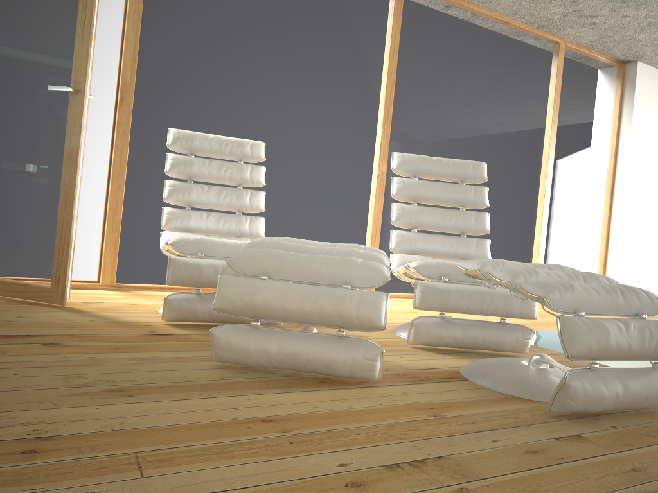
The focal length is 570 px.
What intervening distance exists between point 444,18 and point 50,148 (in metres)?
3.22

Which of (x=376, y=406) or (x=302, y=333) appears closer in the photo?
(x=376, y=406)

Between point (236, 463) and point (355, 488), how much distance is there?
0.25 metres

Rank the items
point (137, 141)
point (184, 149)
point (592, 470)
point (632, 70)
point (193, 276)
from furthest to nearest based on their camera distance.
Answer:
point (632, 70) > point (137, 141) > point (184, 149) > point (193, 276) > point (592, 470)

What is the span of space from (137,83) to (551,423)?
114 inches

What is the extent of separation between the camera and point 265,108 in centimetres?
383

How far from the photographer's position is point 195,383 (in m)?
1.66

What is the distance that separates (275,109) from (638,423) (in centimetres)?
288

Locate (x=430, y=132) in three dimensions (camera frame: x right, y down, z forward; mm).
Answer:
(815, -776, 4558)

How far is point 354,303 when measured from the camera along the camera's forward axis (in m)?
1.80

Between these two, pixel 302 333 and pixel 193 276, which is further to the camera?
pixel 193 276

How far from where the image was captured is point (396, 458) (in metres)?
1.25

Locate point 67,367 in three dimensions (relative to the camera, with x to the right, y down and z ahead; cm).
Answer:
(-78, 41, 169)

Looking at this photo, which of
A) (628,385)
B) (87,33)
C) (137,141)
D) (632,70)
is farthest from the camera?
(632,70)

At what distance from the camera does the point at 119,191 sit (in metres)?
3.37

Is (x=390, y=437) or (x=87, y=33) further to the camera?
(x=87, y=33)

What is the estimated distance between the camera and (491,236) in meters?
4.95

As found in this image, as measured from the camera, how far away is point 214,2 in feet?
11.9

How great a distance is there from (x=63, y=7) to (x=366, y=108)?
7.17ft

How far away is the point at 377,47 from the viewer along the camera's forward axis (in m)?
4.26

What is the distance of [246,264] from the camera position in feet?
6.39

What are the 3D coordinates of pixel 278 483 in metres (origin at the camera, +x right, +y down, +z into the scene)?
(-0.10, 0.48, 1.08)

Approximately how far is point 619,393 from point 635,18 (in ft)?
13.3
